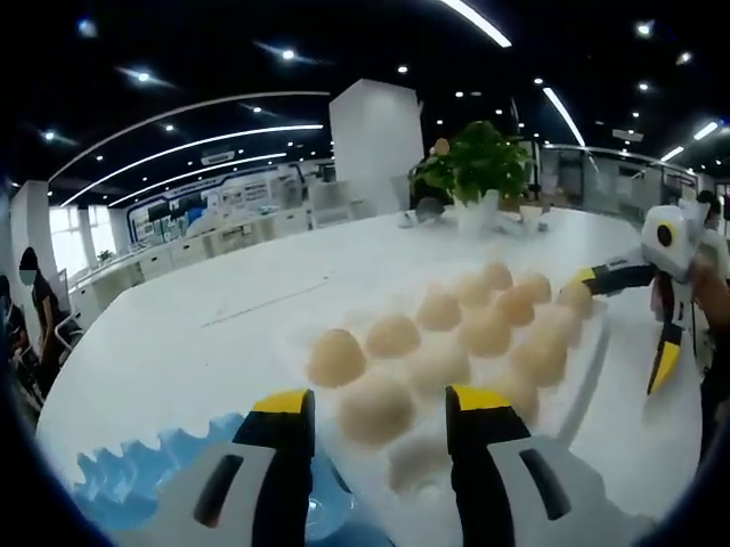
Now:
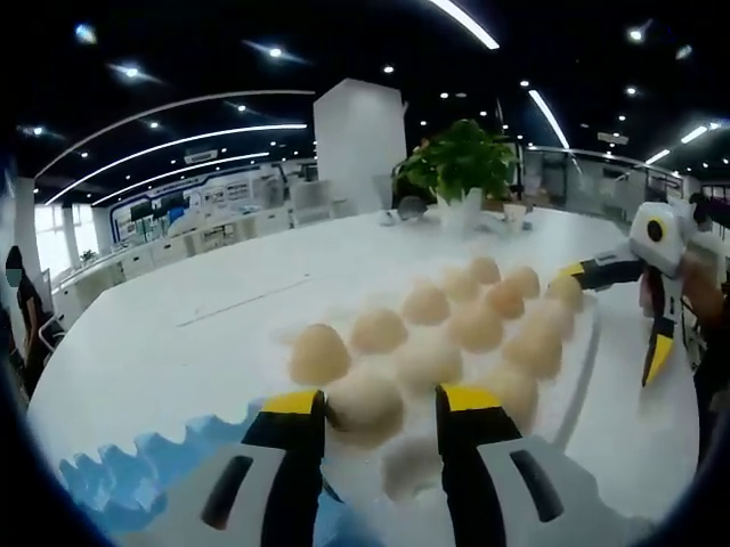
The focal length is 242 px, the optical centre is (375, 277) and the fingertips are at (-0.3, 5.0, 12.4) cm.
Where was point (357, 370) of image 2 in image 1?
[370, 374]
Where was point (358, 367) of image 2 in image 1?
[372, 370]
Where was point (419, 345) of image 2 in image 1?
[430, 350]
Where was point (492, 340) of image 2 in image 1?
[499, 346]
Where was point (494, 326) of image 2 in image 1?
[503, 332]
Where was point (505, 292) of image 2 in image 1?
[517, 298]
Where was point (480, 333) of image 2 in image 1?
[489, 339]
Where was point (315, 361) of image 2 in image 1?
[332, 365]
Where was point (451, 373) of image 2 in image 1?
[459, 377]
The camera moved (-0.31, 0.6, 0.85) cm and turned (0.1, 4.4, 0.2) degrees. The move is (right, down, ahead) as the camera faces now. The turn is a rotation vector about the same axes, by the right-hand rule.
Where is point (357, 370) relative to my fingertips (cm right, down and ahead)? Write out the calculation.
In image 1: (370, 374)
Lens distortion: small
Corrected for the turn = (370, 374) rotated by (-0.1, -4.4, -0.2) degrees = (352, 375)
Parallax in x = 352 - 357 = -5 px, too small to triangulate
Estimated depth ≈ 14.6 cm
Right of the camera ≈ -1.1 cm
Down from the camera ≈ 5.9 cm
From the fingertips = (right, down, depth) - fingertips = (-1.1, 5.9, 14.6) - (-0.3, 5.0, 12.4) = (-0.8, 0.9, 2.2) cm
Would the fingertips close on that exact spot? no
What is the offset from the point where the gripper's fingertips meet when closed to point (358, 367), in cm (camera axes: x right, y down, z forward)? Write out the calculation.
In image 1: (372, 370)
Lens distortion: small
Corrected for the turn = (372, 370) rotated by (-0.1, -4.4, -0.2) degrees = (354, 371)
Parallax in x = 354 - 358 = -4 px, too small to triangulate
Estimated depth ≈ 14.9 cm
Right of the camera ≈ -1.1 cm
Down from the camera ≈ 5.8 cm
From the fingertips = (right, down, depth) - fingertips = (-1.1, 5.8, 14.9) - (-0.3, 5.0, 12.4) = (-0.8, 0.8, 2.5) cm
Would the fingertips close on that exact spot? no
